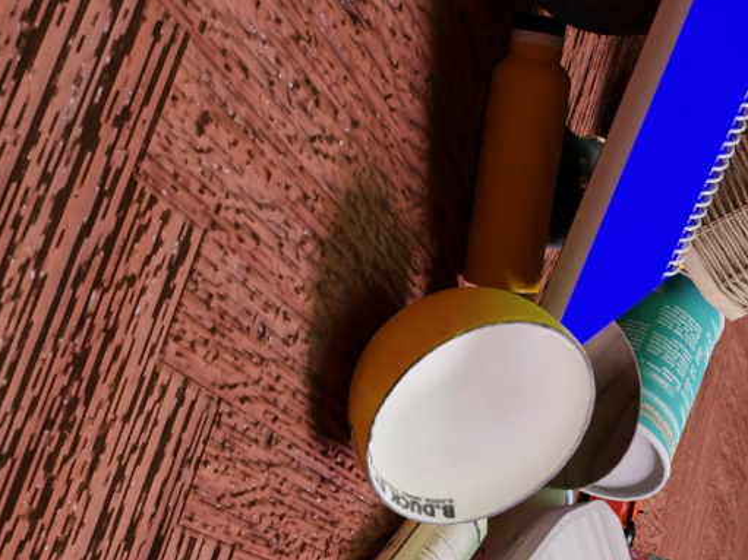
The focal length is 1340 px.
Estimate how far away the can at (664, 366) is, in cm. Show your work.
Endpoints: (684, 274), (601, 499)
Actual size ≈ 17.1 cm
Size in the image = sqrt((684 - 601)^2 + (499 - 274)^2) = 240 px
Depth = focal length * actual size / size in the image = 1340 * 17.1 / 240 = 95.5 cm
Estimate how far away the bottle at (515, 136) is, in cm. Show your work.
Endpoints: (540, 16), (501, 290)
Actual size ≈ 14.8 cm
Size in the image = sqrt((540 - 501)^2 + (290 - 16)^2) = 277 px
Depth = focal length * actual size / size in the image = 1340 * 14.8 / 277 = 71.6 cm
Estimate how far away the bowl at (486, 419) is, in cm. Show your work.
Endpoints: (348, 404), (594, 404)
Actual size ≈ 11.7 cm
Size in the image = 594 - 348 = 246 px
Depth = focal length * actual size / size in the image = 1340 * 11.7 / 246 = 63.7 cm
